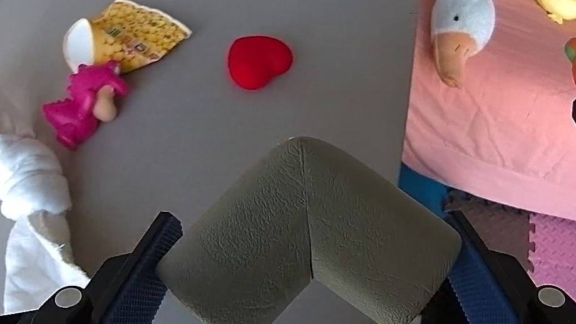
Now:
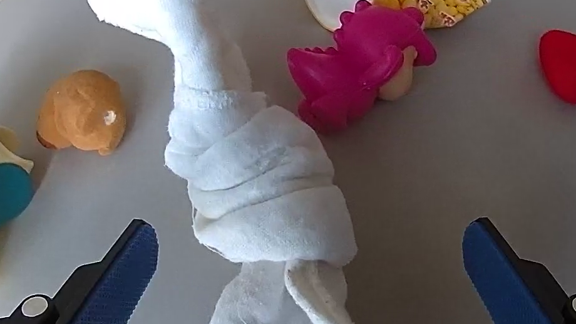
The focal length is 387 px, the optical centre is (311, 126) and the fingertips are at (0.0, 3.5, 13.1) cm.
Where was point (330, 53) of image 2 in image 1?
[66, 102]
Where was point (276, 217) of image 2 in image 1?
[20, 190]
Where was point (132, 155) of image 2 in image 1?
out of view
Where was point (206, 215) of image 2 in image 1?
[0, 199]
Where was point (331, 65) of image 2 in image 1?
[66, 109]
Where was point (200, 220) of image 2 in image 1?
[0, 202]
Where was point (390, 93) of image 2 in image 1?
[102, 117]
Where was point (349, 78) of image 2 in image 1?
[73, 115]
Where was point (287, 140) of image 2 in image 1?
[27, 154]
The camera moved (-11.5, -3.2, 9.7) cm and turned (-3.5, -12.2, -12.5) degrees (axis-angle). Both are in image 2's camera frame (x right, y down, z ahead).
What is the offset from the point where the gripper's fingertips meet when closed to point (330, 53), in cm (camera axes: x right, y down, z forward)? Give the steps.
Match in image 1: (66, 102)
Lens distortion: too large to triangulate
Depth by eye ≈ 15.3 cm
Right of the camera = (x − centre x) × depth ÷ focal length = (330 − 311) × 15.3 ÷ 387 = 0.8 cm
Down from the camera = (y − centre y) × depth ÷ focal length = (53 − 126) × 15.3 ÷ 387 = -2.9 cm
From the fingertips = (right, down, depth) − fingertips = (0.8, -2.9, 15.3) − (0.0, 3.5, 13.1) = (0.8, -6.4, 2.2) cm
Between the fingers? no
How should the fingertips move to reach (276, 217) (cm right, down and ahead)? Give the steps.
Match in image 1: (20, 190)
Lens distortion: too large to triangulate
Depth by eye ≈ 10.3 cm
Right of the camera = (x − centre x) × depth ÷ focal length = (276 − 311) × 10.3 ÷ 387 = -0.9 cm
Down from the camera = (y − centre y) × depth ÷ focal length = (217 − 126) × 10.3 ÷ 387 = 2.4 cm
From the fingertips = (right, down, depth) − fingertips = (-0.9, 2.4, 10.3) − (0.0, 3.5, 13.1) = (-0.9, -1.1, -2.8) cm
Between the fingers? maybe
